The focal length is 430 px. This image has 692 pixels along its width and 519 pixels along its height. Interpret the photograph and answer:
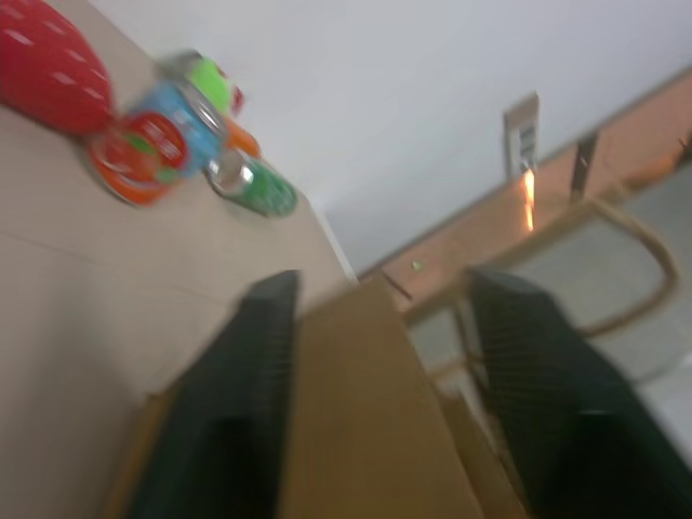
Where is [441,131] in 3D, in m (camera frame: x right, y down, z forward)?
(0.216, -0.287, 0.959)

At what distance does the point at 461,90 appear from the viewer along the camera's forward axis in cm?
87.4

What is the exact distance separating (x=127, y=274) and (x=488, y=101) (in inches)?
34.89

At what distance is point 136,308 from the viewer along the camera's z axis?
0.885 ft

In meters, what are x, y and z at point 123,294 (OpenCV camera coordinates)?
(-0.140, 0.023, 0.267)

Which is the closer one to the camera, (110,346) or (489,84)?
(110,346)

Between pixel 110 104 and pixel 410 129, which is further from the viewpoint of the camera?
pixel 410 129

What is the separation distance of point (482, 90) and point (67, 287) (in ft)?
2.920

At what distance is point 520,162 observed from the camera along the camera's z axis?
1256 millimetres

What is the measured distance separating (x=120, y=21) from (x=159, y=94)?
0.297 meters

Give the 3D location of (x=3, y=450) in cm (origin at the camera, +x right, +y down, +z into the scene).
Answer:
(-13.0, 7.3, 16.0)

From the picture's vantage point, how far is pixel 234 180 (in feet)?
1.595

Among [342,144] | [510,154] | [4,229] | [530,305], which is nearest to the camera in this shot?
[530,305]

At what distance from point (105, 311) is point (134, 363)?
35mm

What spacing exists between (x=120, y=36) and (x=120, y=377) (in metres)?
0.459

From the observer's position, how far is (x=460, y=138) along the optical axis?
3.337 ft

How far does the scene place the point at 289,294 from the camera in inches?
3.50

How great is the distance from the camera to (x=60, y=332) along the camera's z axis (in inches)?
8.33

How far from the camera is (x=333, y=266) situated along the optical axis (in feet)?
2.608

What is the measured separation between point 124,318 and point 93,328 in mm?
25

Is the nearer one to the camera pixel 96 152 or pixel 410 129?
pixel 96 152

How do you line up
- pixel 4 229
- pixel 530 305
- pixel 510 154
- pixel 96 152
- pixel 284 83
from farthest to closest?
pixel 510 154 → pixel 284 83 → pixel 96 152 → pixel 4 229 → pixel 530 305

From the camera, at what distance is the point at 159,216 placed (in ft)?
1.163
